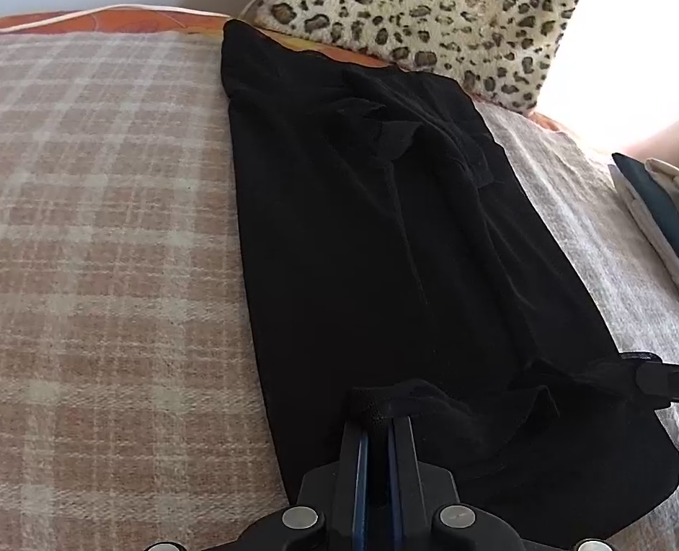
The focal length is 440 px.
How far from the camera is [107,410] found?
0.134 meters

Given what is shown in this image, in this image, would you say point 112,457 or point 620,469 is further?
point 620,469

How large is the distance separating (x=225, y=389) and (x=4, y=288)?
106mm

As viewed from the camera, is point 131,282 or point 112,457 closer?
point 112,457

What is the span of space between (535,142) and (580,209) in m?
0.106

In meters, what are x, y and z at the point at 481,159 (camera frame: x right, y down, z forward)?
(0.100, -0.085, 0.300)

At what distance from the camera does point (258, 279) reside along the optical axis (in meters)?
0.185

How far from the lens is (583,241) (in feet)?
1.068

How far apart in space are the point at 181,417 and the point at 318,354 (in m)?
0.058

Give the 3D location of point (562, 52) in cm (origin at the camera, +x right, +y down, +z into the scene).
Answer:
(33.9, -36.2, 57.2)

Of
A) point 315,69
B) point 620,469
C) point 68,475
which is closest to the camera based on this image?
point 68,475

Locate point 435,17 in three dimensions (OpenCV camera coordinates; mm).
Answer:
(100, -292, 430)

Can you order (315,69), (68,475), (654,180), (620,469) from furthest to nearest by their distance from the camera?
(654,180) > (315,69) > (620,469) > (68,475)

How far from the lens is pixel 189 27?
371 mm

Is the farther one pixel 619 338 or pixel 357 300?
pixel 619 338

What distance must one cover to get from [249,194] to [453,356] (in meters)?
0.125

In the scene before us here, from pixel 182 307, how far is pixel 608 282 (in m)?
0.300

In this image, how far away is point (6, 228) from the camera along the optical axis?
6.48 inches

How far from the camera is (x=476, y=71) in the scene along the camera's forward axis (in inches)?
18.18

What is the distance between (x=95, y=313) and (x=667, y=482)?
302 mm

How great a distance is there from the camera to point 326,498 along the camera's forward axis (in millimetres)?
77

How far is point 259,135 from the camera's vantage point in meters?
0.251

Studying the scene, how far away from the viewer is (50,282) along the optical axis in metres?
0.157
